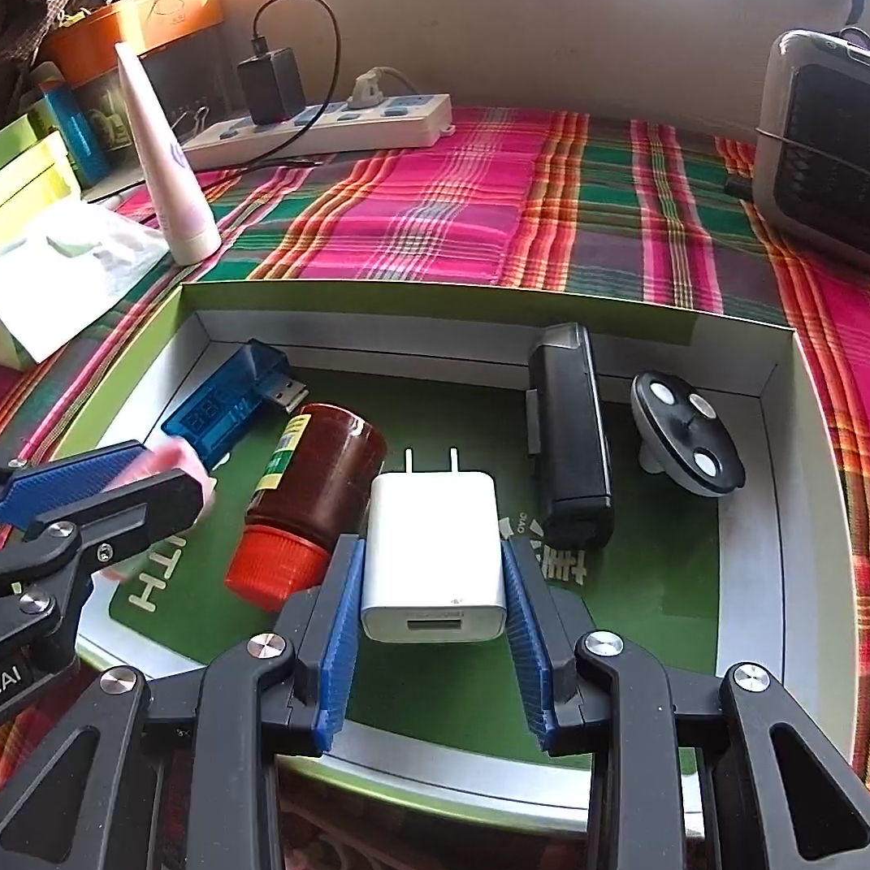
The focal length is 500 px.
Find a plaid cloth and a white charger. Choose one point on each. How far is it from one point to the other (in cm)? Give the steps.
Plaid cloth: pixel (636, 188), depth ≈ 27.3 cm
White charger: pixel (433, 569), depth ≈ 10.8 cm
Offset in the image plane ≈ 22.4 cm
Depth offset = 27.3 - 10.8 = 16.5 cm
Total distance = sqrt(offset in the image plane^2 + depth offset^2) = sqrt(22.4^2 + 16.5^2) = 27.8 cm
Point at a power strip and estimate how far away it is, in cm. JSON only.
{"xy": [401, 119], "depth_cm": 32.8}
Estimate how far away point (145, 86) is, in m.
0.18
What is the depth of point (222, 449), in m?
0.17
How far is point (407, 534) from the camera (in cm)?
11.5
